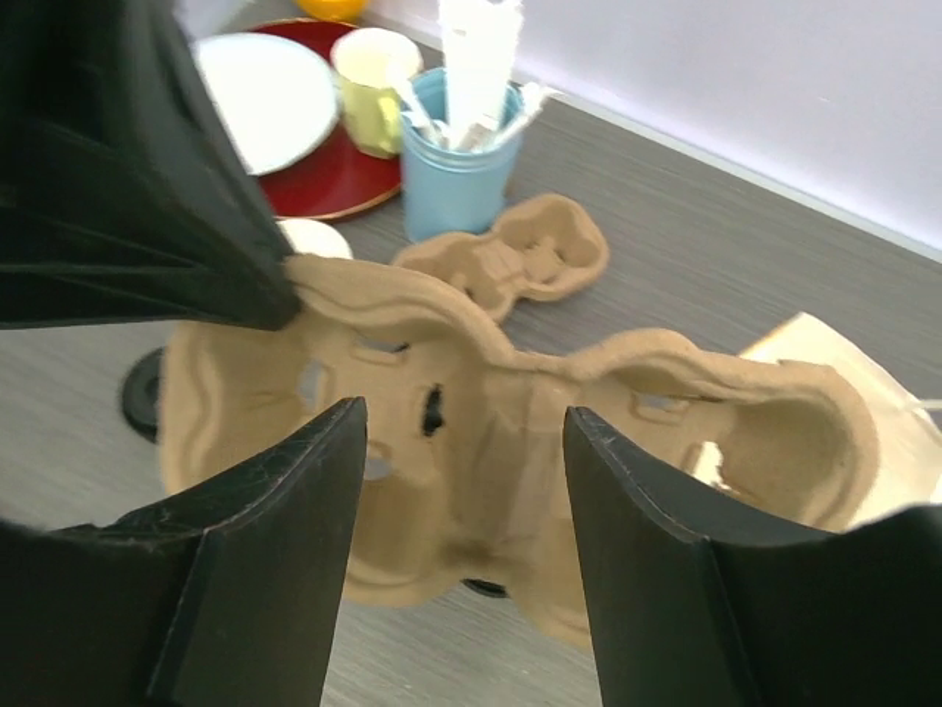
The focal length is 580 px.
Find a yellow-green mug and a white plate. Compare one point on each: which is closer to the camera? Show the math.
Yellow-green mug: pixel (371, 55), depth ≈ 57.0 cm
White plate: pixel (270, 87), depth ≈ 65.0 cm
Depths: 57.0 < 65.0
Closer: yellow-green mug
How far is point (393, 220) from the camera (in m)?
0.623
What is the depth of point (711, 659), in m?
0.064
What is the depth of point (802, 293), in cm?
63.1
